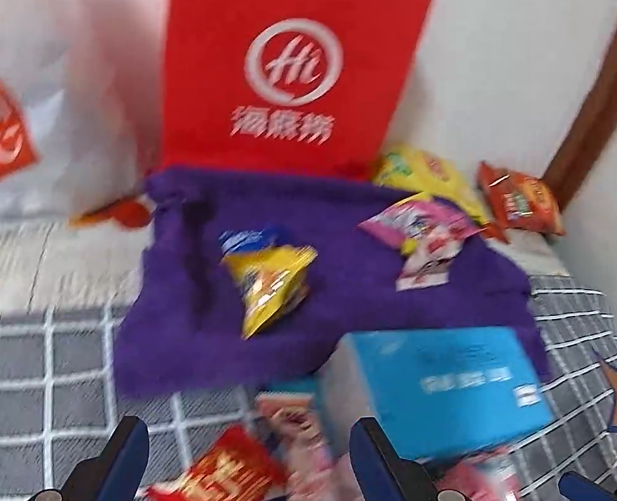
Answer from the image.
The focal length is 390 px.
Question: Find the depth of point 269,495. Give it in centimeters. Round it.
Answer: About 18 centimeters from the camera.

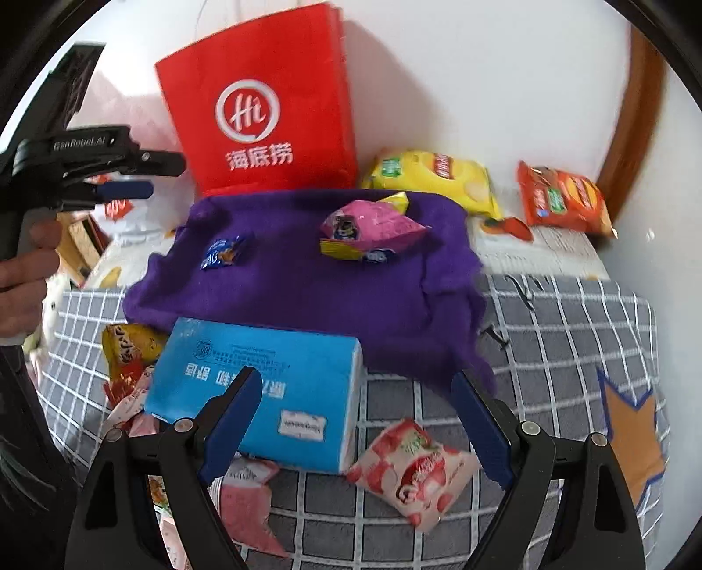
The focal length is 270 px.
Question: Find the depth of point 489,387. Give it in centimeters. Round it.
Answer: About 19 centimeters from the camera.

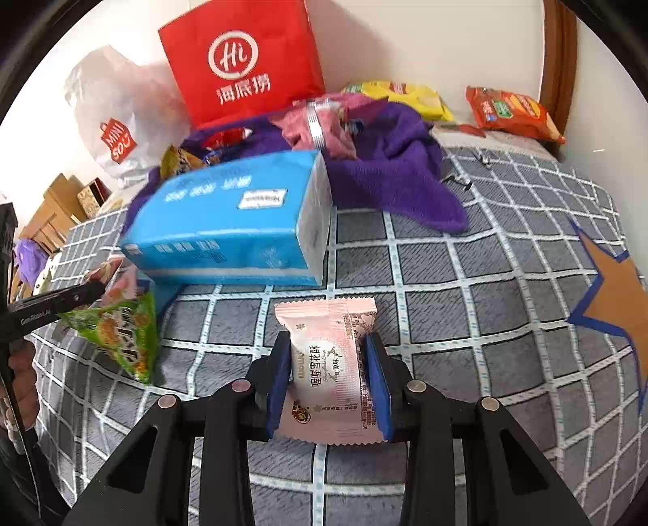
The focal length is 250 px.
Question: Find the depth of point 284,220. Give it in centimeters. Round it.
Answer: About 12 centimeters from the camera.

